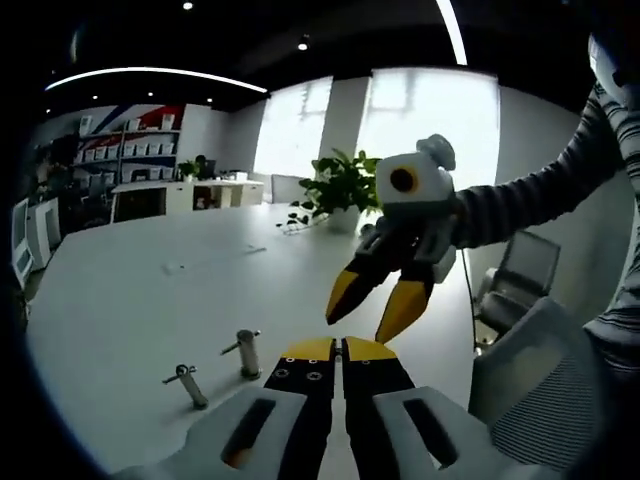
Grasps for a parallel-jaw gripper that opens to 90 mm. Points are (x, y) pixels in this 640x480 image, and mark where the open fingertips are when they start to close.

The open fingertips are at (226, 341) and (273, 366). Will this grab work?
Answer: Yes

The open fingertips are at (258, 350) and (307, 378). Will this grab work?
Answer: No

